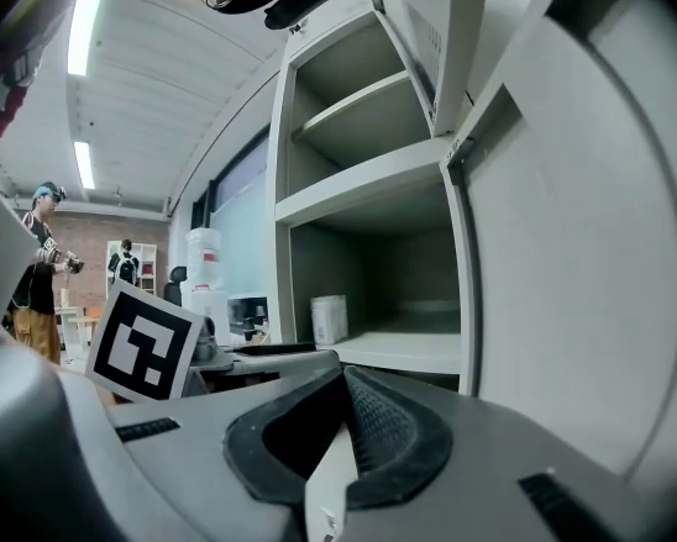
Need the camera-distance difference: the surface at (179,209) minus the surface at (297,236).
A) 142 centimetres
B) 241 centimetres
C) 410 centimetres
B
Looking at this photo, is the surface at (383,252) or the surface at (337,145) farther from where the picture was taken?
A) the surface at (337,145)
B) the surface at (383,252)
B
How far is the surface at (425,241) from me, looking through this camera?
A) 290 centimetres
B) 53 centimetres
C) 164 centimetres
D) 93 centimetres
B
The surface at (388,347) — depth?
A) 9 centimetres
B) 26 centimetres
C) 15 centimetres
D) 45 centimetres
B
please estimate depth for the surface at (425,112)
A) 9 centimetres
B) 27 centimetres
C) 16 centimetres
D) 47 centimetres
C
